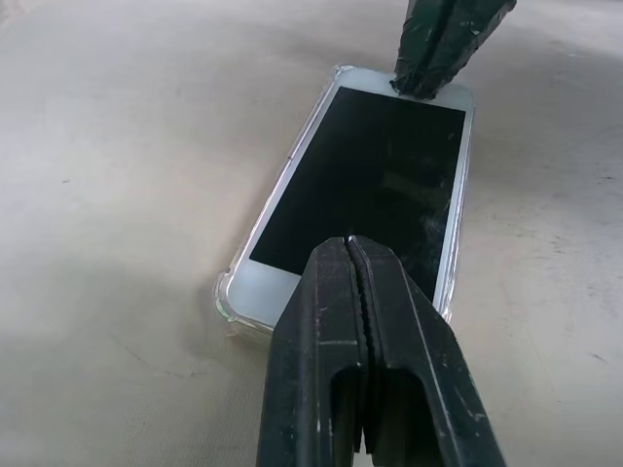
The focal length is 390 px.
- Let me know the depth of the spot at pixel column 384, row 252. Measure in centimetres. A rough figure will do.
- The depth is 8 centimetres.
- How far is the spot at pixel column 369, row 440 from where the picture was taken? Measure in centimetres. A rough figure will do.
- Around 6 centimetres.
- How much depth separates the spot at pixel column 124, row 377 from the spot at pixel column 238, row 78? Measure in centimetres. A rough figure will do.
- About 7 centimetres further away.
- Depth of the spot at pixel column 109, row 450 from the viewer? Measure in centimetres. A rough figure will do.
- 9 centimetres from the camera.
